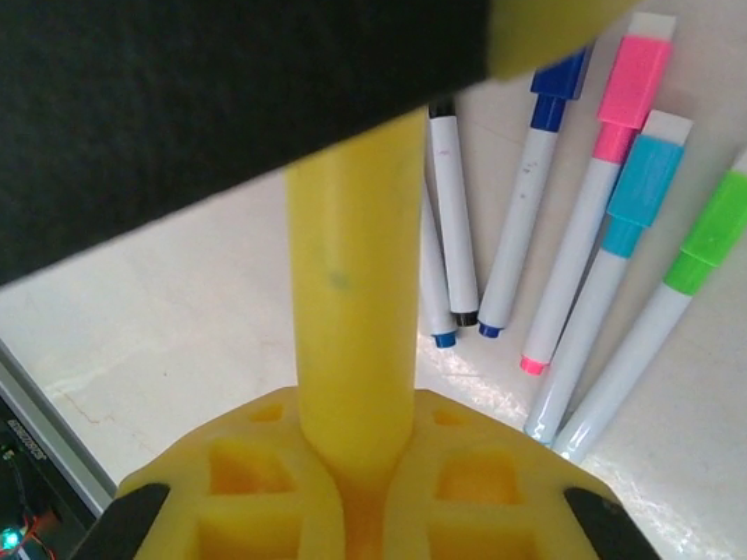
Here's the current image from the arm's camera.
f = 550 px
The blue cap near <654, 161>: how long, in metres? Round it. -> It comes to about 0.03 metres.
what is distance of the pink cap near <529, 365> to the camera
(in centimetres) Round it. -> It's about 18 centimetres away.
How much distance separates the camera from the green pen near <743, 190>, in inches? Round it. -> Somewhere near 6 inches.
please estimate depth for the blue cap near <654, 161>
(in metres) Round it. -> Roughly 0.15 metres from the viewpoint.
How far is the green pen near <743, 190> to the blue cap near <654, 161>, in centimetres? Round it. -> Somewhere around 2 centimetres.
